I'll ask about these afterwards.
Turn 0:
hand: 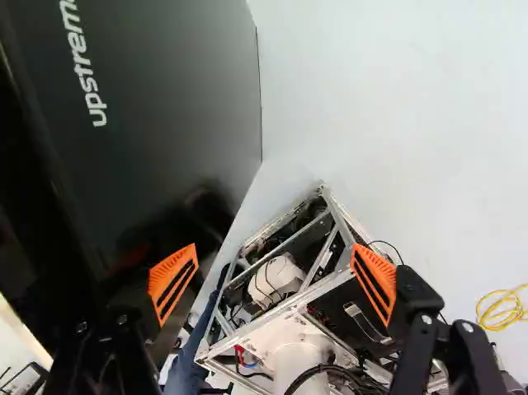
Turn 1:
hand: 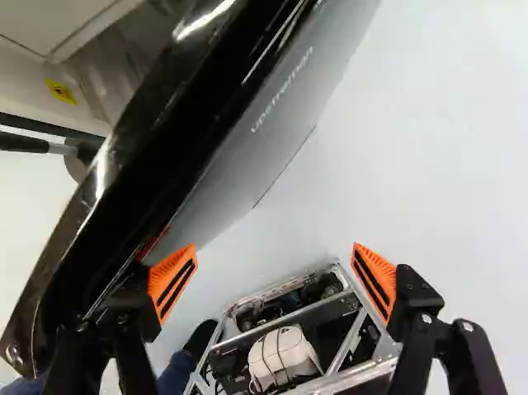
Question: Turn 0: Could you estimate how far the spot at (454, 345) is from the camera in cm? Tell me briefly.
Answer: Maybe 10.0 cm.

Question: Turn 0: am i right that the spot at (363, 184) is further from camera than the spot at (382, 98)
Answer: Yes.

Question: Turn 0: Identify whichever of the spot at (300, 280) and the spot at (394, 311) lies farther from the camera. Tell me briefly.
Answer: Looks like the spot at (300, 280).

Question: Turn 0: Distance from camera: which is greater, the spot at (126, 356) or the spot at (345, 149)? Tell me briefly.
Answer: Probably the spot at (345, 149).

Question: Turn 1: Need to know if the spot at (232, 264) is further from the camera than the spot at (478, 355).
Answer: Yes.

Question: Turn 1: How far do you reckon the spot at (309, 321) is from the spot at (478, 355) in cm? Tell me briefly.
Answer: 59.6 cm

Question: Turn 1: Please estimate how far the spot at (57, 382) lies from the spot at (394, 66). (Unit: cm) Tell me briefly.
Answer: Close to 113.7 cm.

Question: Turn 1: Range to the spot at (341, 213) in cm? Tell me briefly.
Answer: 87.4 cm, roughly.

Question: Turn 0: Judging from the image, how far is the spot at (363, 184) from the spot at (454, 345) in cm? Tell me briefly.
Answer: They're about 83.7 cm apart.

